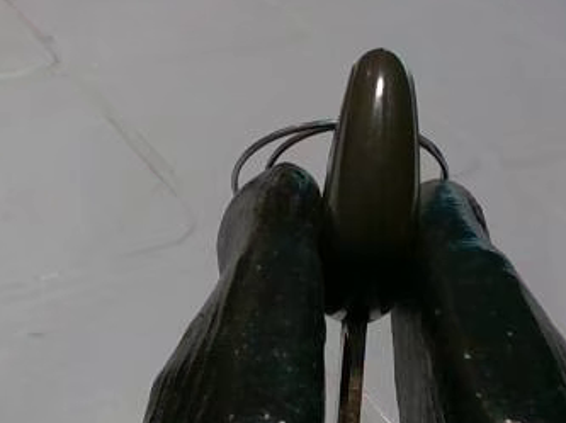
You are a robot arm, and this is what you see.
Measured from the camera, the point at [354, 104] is 9 cm away.
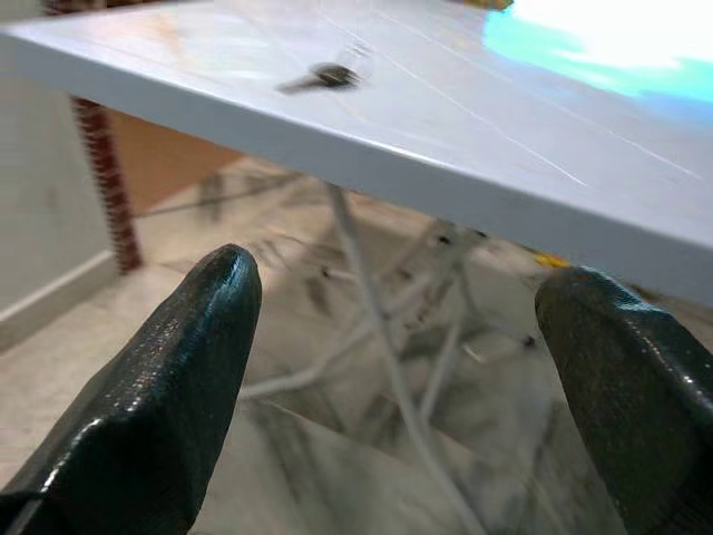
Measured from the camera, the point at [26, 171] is 88 cm away.
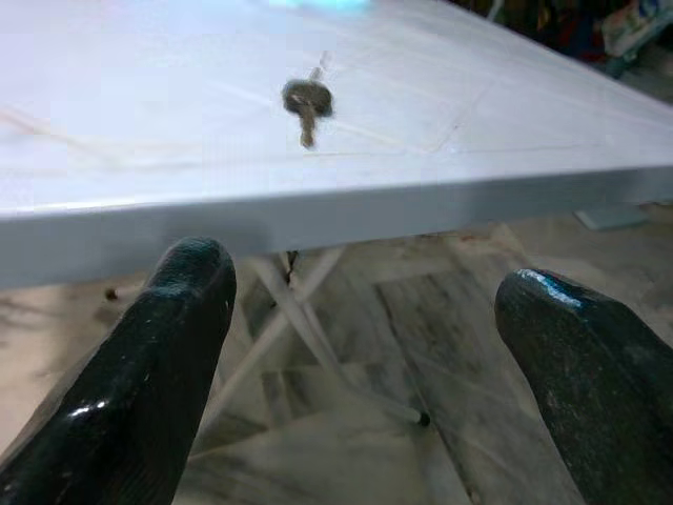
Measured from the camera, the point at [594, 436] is 7 cm away.
